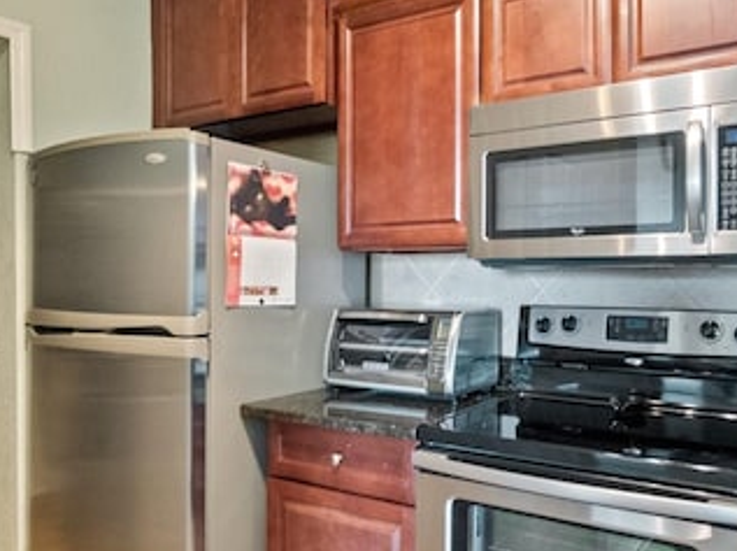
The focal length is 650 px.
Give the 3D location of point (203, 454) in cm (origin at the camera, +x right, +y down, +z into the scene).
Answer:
(-43, 49, 185)

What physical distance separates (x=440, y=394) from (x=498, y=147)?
71 centimetres

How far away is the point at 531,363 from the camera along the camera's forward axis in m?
1.91

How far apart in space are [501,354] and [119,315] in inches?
44.5

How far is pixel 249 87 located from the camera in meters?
2.31

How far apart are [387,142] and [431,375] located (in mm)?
721

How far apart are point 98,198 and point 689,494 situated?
5.68 feet

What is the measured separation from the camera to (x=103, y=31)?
2.59m

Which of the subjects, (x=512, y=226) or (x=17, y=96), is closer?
(x=512, y=226)

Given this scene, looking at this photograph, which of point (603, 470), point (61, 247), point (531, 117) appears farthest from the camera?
point (61, 247)

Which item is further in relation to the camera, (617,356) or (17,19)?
(17,19)

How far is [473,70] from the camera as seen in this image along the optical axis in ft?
6.06

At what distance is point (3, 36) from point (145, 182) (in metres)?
0.87

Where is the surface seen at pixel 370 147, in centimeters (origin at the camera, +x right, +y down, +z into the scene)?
(3, -39, 206)

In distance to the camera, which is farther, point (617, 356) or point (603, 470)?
point (617, 356)

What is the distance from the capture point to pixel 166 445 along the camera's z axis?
187 centimetres

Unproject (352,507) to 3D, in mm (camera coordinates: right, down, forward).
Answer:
(-29, 616, 1731)

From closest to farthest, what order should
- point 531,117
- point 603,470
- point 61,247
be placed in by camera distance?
point 603,470 → point 531,117 → point 61,247

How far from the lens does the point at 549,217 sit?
1656mm

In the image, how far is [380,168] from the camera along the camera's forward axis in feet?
6.70

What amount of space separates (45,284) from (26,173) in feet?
1.40

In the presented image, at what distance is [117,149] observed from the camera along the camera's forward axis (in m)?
1.96

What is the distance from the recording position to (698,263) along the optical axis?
1.66 m
